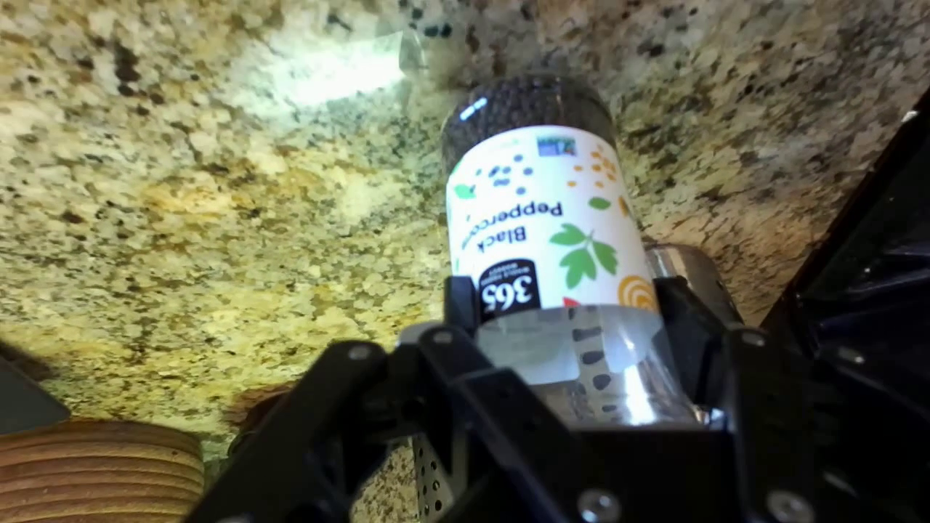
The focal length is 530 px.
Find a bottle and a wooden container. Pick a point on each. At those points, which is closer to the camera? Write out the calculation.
Bottle: at (547, 251), depth ≈ 14.5 cm
Wooden container: at (89, 471), depth ≈ 41.7 cm
Depths: 14.5 < 41.7
Closer to the camera: bottle
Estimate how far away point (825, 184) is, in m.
0.318
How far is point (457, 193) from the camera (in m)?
0.173
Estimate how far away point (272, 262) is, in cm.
29.7
